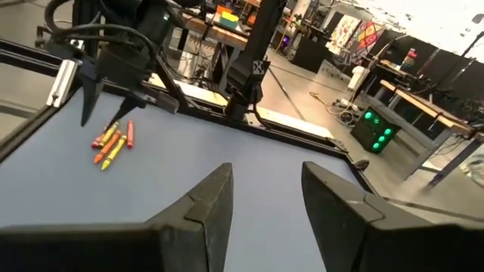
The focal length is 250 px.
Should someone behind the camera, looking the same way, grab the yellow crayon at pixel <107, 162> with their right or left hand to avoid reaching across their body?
left
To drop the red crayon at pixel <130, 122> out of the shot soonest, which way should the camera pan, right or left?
right
